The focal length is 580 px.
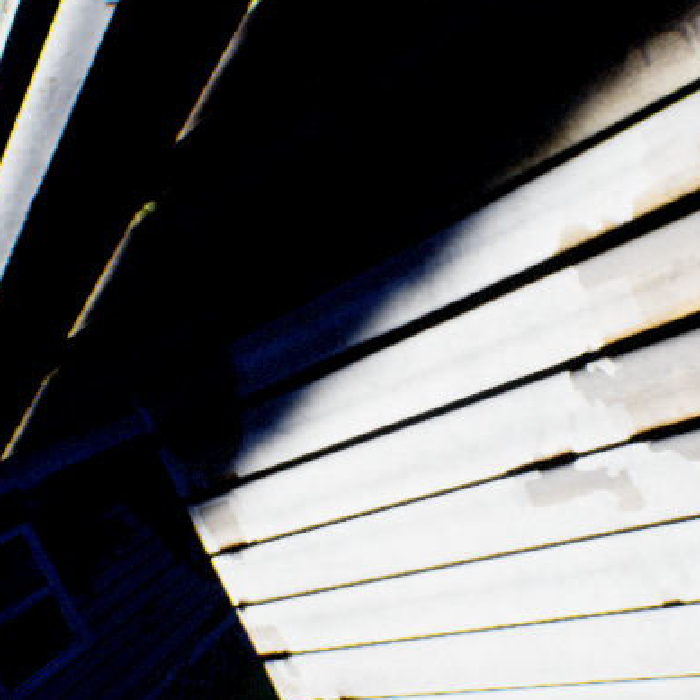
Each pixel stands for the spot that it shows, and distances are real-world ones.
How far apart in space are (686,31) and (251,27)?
109 cm

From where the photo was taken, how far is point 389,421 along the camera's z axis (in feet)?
5.72

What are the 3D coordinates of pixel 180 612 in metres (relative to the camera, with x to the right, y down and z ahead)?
(-2.24, 3.52, 7.41)

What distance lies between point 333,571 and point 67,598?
19.0ft

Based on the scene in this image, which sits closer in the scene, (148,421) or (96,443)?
(148,421)

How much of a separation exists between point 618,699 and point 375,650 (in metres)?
0.79

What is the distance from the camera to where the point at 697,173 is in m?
1.28

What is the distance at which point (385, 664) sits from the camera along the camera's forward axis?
1.94m

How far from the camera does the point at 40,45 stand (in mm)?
1341

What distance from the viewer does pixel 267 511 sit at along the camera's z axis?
6.71 ft

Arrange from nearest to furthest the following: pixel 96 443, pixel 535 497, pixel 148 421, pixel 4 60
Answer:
pixel 4 60 → pixel 535 497 → pixel 148 421 → pixel 96 443

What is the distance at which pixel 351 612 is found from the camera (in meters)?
1.96

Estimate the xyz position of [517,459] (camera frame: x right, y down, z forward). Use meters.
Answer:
(0.47, 0.31, 1.58)

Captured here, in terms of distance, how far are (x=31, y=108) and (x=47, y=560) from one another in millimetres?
6346

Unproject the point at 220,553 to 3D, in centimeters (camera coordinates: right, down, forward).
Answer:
(-50, 80, 220)

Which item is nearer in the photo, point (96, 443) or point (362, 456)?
point (362, 456)

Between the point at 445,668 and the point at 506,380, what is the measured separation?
3.39ft

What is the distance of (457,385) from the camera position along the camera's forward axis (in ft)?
5.32

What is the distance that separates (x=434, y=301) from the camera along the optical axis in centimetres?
161

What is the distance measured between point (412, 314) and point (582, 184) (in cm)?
53

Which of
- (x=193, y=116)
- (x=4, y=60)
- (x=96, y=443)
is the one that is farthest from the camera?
(x=96, y=443)

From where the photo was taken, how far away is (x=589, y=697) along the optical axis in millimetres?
1622

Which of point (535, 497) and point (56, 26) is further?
point (535, 497)
